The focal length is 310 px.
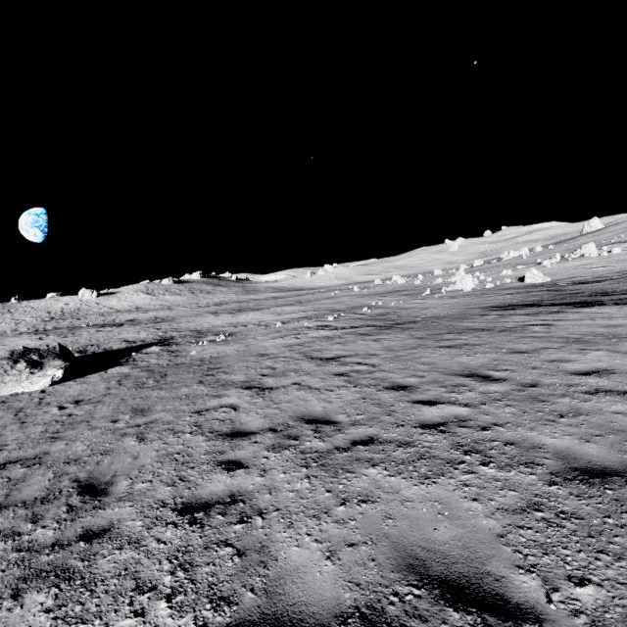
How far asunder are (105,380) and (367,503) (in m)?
14.6

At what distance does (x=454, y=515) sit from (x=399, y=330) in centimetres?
1175

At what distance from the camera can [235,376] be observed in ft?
37.3

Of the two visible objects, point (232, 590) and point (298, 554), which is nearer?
point (232, 590)

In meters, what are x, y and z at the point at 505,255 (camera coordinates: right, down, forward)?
(41.54, -12.64, 68.00)

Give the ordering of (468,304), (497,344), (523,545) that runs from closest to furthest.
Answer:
(523,545)
(497,344)
(468,304)

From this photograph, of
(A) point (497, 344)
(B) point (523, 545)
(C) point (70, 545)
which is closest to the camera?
(B) point (523, 545)

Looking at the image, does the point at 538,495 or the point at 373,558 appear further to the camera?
the point at 538,495

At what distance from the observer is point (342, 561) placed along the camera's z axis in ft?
10.7

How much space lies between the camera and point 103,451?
6.86 meters

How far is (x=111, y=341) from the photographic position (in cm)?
2689

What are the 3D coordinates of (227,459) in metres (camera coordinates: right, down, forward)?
(-1.54, 2.63, 5.64)

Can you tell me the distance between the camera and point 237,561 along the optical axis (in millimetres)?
3453

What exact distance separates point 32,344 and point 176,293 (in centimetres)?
4972

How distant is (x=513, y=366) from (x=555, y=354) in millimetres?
1566

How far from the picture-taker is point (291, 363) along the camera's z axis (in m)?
11.8

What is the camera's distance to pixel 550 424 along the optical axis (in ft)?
17.0

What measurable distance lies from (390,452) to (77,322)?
197 ft

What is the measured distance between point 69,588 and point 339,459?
358cm

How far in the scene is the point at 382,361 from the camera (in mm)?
10242

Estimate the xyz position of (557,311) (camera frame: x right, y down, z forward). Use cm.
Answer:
(1104, -11, 1416)

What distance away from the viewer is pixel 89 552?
395cm

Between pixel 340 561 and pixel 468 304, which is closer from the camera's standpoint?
pixel 340 561
